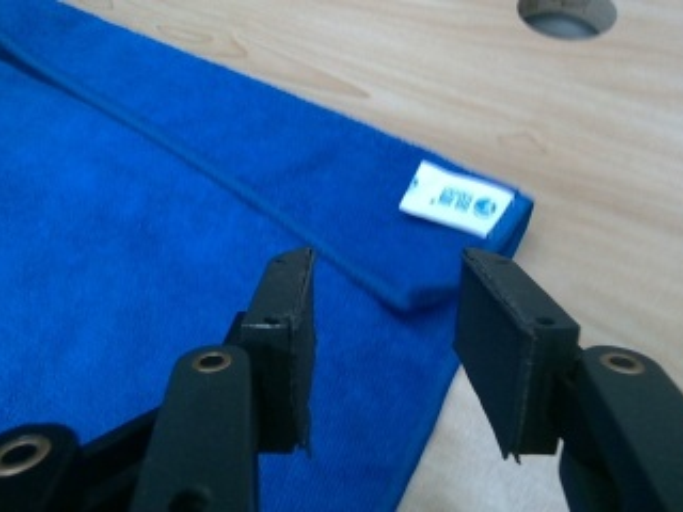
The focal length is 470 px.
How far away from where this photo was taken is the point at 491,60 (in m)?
0.226

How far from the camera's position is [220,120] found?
0.213 meters

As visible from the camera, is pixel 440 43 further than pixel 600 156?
Yes

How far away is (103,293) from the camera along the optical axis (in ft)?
0.580

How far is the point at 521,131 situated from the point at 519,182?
0.094 ft

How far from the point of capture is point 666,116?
20.1 centimetres

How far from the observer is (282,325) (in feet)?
0.233

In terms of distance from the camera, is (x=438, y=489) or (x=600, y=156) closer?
(x=438, y=489)

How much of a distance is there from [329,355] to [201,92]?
0.144m

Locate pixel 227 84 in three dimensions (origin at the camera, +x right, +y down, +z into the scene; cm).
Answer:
(-5.5, -8.3, 22.4)

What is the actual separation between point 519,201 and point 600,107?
8.6cm

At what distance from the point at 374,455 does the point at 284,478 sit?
1.10 inches

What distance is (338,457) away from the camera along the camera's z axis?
0.142 m

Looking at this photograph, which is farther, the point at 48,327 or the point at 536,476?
the point at 48,327

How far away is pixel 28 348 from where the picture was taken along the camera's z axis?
0.549 feet

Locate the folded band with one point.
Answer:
[323, 182]

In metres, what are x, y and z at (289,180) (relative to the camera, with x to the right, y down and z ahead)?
(-0.022, -0.031, 0.192)

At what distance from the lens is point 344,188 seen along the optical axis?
0.182 m
